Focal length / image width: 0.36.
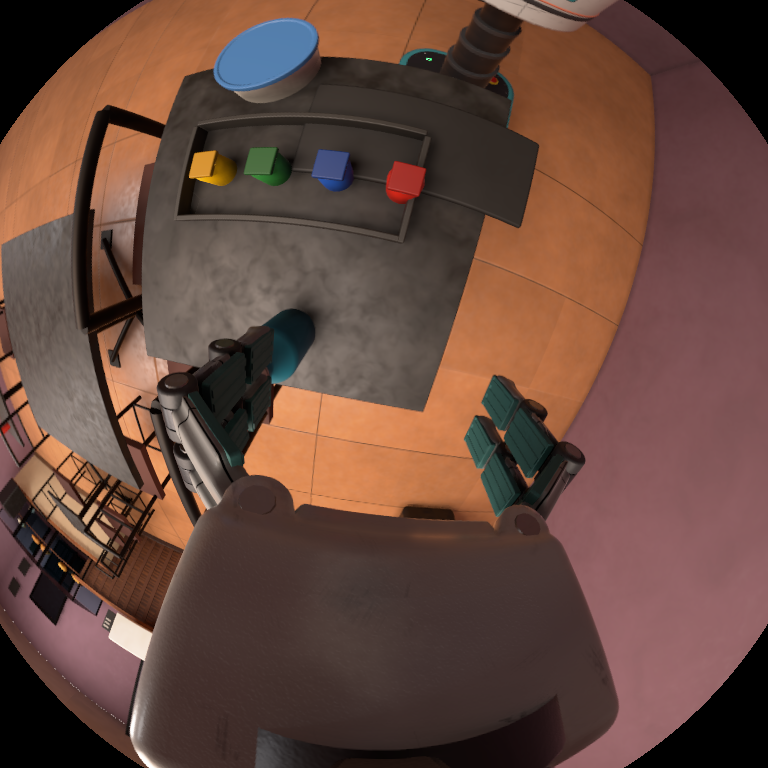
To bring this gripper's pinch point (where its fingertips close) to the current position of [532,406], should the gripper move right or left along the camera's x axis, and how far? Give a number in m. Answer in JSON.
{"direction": "right", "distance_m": 0.073}

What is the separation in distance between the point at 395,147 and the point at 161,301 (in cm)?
40.3

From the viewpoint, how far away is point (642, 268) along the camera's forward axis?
98.2 cm

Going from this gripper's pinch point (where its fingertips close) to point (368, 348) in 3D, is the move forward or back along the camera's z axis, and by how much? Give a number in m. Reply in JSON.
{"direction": "forward", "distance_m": 0.220}

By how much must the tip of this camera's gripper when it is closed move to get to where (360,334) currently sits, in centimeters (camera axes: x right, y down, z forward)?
(-2.9, -6.9, 21.0)

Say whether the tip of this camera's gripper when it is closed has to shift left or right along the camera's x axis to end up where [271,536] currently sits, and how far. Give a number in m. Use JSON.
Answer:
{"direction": "left", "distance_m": 0.017}

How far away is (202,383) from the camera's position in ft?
0.25

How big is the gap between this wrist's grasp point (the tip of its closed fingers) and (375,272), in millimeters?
223

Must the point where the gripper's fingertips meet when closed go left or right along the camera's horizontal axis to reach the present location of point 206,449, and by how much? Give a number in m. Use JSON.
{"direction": "left", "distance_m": 0.042}

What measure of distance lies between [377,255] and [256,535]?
329mm

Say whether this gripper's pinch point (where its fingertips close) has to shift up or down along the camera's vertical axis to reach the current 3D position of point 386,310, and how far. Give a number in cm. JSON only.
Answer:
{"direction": "up", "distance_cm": 9.8}

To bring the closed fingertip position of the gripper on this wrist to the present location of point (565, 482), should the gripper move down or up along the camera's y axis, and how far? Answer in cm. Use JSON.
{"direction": "down", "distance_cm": 3.3}

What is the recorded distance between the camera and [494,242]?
3.395 feet

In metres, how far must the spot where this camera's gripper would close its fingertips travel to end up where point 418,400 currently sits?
0.27

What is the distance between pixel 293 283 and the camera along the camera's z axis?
12.73 inches

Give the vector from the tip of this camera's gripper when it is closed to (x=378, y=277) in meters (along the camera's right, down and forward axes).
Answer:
(-0.004, -0.136, 0.175)

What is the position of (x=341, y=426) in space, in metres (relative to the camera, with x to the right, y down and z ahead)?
(-0.233, 0.233, 1.475)

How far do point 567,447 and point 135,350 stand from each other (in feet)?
6.56

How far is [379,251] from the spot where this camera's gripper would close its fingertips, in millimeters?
230

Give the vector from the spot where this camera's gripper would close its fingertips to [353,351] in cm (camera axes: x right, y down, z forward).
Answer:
(-3.9, -4.8, 22.1)
